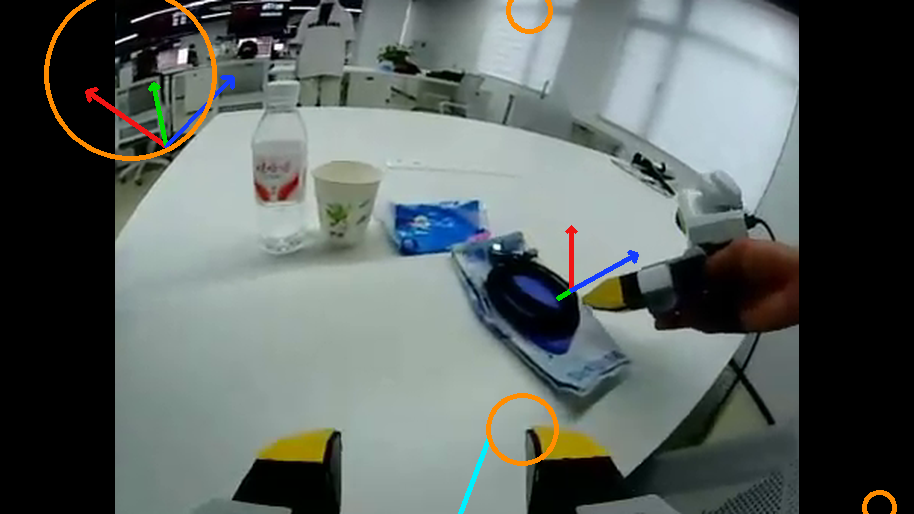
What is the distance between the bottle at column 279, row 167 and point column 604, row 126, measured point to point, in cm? ~301 cm
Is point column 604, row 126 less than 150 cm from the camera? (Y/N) N
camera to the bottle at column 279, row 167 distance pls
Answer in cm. Approximately 25 cm.
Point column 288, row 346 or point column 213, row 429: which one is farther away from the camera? It would be point column 288, row 346.
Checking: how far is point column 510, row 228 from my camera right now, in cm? Its depth is about 48 cm.
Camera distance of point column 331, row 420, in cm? It's about 18 cm away.
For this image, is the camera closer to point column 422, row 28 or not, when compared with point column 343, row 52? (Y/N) N
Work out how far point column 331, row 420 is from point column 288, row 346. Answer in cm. 7 cm or so.
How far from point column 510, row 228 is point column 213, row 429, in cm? Looks like 44 cm.
